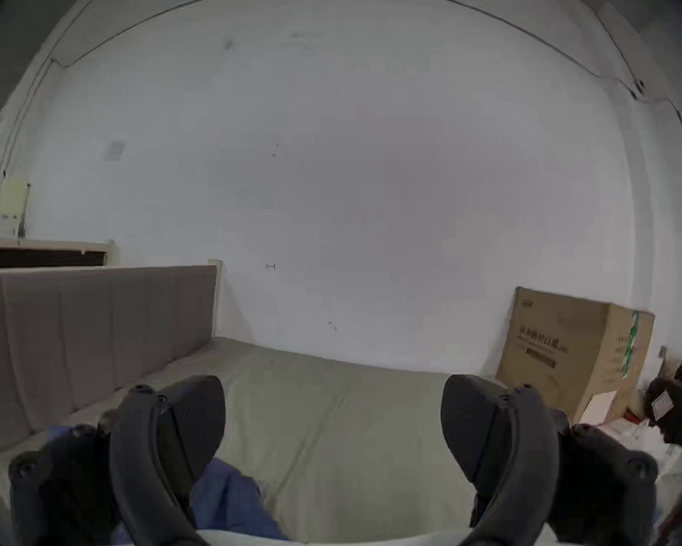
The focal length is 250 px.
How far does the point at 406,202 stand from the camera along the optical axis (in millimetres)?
1105

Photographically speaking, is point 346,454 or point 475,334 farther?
point 475,334

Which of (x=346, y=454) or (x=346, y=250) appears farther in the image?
(x=346, y=250)

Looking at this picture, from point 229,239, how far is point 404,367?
3.482ft

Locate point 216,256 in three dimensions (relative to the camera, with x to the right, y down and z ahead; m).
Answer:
(-0.621, -0.083, 1.141)

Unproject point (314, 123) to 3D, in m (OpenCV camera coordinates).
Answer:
(-0.130, -0.751, 1.098)

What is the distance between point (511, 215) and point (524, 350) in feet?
2.248

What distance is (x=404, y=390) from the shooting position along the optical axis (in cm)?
90.1

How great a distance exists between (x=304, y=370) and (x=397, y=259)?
2.088 feet

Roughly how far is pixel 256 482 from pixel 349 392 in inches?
20.44

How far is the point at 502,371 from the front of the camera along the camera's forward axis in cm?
108.4

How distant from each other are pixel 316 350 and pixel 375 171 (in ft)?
2.931

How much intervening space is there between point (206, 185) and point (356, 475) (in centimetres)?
136.3

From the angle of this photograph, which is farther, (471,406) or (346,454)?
(346,454)

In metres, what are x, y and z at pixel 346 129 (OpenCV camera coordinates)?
(0.031, -0.707, 1.094)

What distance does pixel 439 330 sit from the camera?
1.128m

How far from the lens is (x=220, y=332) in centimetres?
115.6

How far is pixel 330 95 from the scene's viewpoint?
1.087 m

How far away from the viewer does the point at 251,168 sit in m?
1.118

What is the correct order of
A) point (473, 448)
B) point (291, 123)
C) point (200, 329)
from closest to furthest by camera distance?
point (473, 448)
point (200, 329)
point (291, 123)

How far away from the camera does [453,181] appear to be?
3.578 feet

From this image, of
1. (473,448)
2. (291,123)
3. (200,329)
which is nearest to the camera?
(473,448)

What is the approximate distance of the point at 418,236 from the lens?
1112 mm
